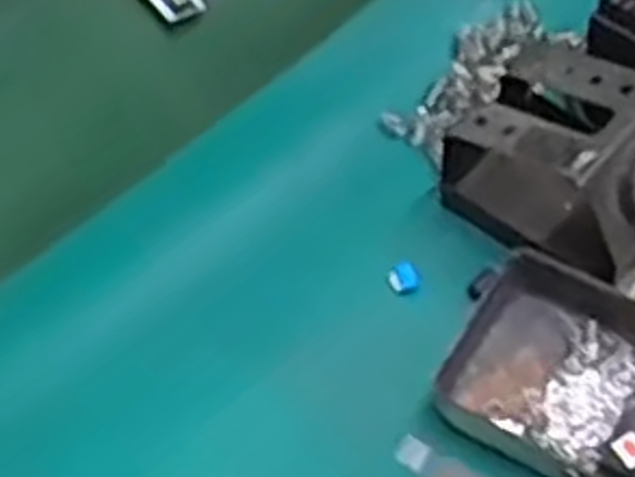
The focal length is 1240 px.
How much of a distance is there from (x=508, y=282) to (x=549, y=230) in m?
0.041

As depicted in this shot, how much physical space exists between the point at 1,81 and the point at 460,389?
0.940ft

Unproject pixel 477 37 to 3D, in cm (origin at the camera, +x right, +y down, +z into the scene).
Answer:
(7.8, -9.8, 59.8)

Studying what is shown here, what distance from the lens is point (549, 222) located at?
1.807ft

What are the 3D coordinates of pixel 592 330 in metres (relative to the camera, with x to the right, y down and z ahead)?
(0.115, 0.039, 0.513)

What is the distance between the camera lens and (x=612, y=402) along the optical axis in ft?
1.637

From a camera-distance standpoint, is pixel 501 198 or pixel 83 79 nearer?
pixel 501 198

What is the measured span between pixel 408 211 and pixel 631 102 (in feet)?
0.377

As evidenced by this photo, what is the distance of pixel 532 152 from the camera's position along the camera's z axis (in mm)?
497

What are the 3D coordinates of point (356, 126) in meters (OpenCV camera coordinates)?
(0.019, -0.053, 0.584)

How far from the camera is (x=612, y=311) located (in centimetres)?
50.7

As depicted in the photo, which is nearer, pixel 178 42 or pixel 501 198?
pixel 501 198

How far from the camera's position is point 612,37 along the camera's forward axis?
0.528 m

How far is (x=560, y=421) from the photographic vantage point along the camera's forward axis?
0.498 meters

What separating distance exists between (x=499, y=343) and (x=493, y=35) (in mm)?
163

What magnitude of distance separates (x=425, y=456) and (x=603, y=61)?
209mm

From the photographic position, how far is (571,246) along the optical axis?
0.555m

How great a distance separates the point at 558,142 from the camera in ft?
1.619

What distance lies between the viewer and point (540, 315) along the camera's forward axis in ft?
1.720

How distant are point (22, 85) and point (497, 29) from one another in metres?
0.239
